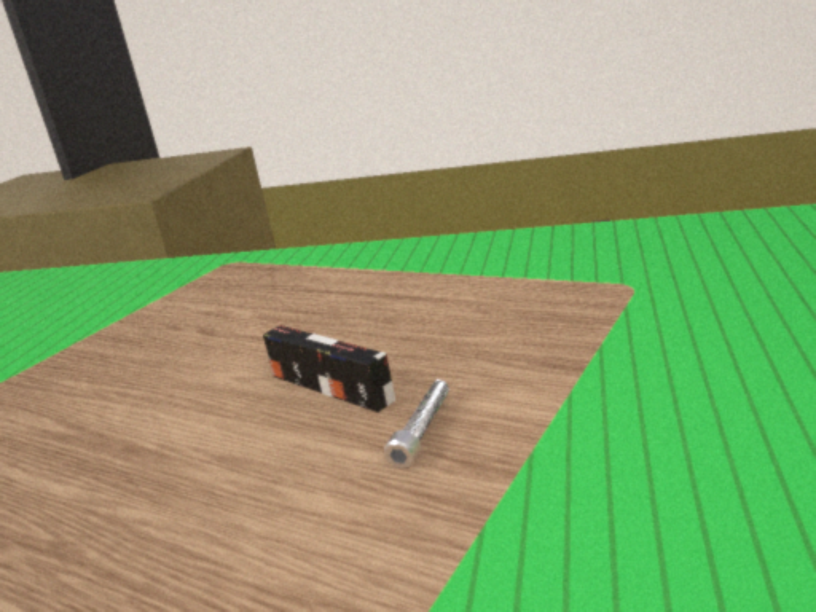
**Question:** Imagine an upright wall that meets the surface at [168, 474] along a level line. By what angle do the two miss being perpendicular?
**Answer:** 0 deg

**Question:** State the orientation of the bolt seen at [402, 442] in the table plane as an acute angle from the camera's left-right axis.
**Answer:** 69 deg

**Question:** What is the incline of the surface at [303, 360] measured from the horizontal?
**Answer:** 90 deg

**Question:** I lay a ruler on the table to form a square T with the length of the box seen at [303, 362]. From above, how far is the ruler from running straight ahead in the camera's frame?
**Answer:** 41 deg

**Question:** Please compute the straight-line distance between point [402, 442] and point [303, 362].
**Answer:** 10.6 cm

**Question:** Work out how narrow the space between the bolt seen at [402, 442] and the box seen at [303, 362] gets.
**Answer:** 2.1 cm

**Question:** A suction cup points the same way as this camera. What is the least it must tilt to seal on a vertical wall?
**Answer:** 23 deg

